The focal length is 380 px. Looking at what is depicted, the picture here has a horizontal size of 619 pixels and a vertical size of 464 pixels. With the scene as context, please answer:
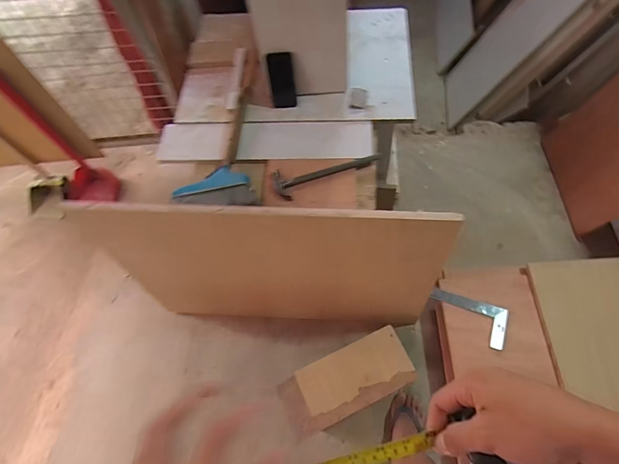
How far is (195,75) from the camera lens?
1.323 meters

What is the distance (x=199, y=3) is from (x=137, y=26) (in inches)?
13.17

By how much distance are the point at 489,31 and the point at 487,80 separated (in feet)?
0.880

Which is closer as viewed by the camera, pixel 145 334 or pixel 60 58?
pixel 145 334

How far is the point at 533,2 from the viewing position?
1.982 meters

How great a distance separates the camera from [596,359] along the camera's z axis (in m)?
1.096

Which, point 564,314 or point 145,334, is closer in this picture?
point 564,314

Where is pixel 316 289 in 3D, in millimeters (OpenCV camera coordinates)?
(26, 191, 1254)

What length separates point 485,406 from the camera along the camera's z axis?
12.01 inches

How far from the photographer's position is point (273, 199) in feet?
3.394

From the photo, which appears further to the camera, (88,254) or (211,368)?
(88,254)

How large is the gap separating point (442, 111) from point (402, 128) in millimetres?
576

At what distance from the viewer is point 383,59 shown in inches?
49.90

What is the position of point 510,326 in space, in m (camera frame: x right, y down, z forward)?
(0.650, 0.304, 1.188)

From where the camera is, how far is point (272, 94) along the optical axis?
46.51 inches

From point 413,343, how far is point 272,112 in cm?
90.8

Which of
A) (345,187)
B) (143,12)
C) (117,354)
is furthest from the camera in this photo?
(117,354)

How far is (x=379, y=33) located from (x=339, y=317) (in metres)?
1.051

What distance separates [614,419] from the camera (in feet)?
0.841

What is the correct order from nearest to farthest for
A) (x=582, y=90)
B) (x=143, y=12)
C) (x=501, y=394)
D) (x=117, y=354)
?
1. (x=501, y=394)
2. (x=143, y=12)
3. (x=117, y=354)
4. (x=582, y=90)

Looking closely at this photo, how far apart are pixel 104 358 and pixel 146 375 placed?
0.180 m

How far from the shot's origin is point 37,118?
1554mm

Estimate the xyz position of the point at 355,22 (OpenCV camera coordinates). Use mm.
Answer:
(169, -766, 1372)
